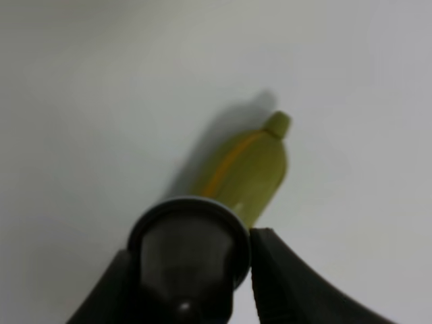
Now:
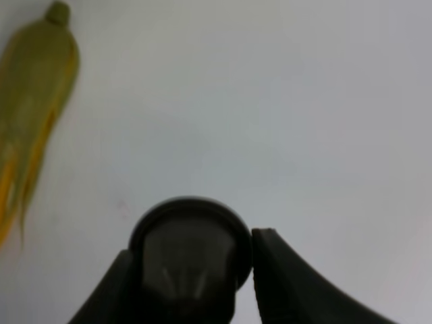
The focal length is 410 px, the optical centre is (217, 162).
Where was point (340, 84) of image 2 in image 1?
out of view
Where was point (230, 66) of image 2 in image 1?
[409, 208]
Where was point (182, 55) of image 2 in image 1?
[361, 188]
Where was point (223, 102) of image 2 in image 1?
[391, 244]
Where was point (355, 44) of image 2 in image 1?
out of view
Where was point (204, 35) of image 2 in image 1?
[390, 171]
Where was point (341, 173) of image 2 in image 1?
out of view
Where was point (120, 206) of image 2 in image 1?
out of view
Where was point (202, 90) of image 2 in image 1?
[372, 228]
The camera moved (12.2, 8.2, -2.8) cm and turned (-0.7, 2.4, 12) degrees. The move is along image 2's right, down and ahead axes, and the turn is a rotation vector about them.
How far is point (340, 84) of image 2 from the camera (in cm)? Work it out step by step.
In image 1: out of view, so can't triangulate
Depth ≈ 34.9 cm
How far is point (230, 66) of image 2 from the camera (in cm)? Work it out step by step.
In image 1: (409, 208)
Lens distortion: small
Without the rotation = (409, 208) rotated by (0.7, -2.4, -12) degrees = (393, 164)
Parallax in x = 393 - 230 = 163 px
Pixels from centre = 393 - 217 = 176 px
Depth = (focal length × move right - pixels from centre × move ahead) / parallax = (410 × 12.2 - 176 × (-2.8)) / 163 = (5002 - (-492.8)) / 163 = 5494.8 / 163 = 33.7 cm
